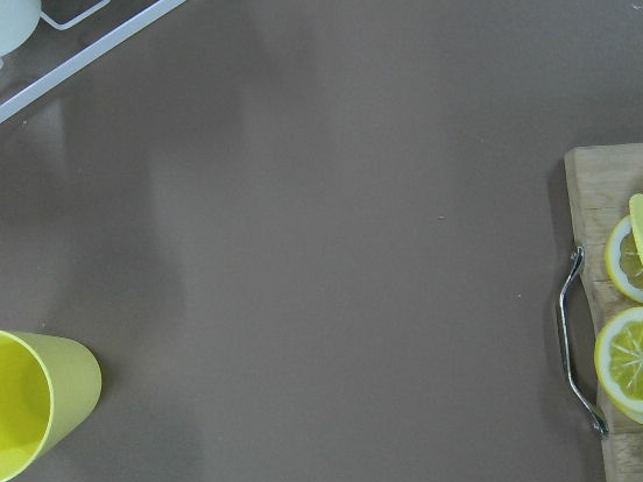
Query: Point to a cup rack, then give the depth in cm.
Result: (62, 34), 37 centimetres
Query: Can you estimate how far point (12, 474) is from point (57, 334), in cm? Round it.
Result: 10 centimetres.
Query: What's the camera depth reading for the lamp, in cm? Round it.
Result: Not in the image.
